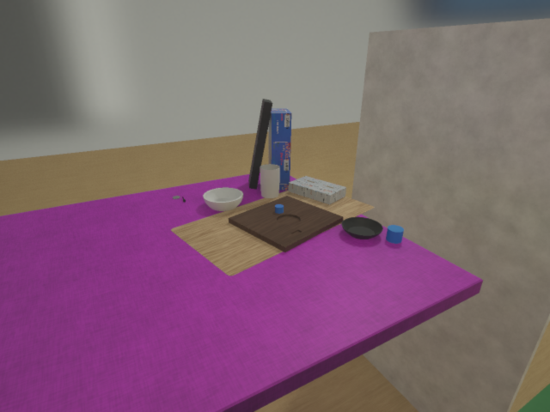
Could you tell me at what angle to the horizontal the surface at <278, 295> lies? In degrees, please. 0
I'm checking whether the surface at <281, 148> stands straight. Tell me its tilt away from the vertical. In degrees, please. 0
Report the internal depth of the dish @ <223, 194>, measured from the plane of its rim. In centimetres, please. 2
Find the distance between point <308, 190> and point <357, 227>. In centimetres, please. 18
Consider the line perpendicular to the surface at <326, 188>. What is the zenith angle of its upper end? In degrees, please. 1
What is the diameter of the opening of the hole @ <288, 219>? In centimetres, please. 5
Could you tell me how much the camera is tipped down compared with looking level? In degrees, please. 24
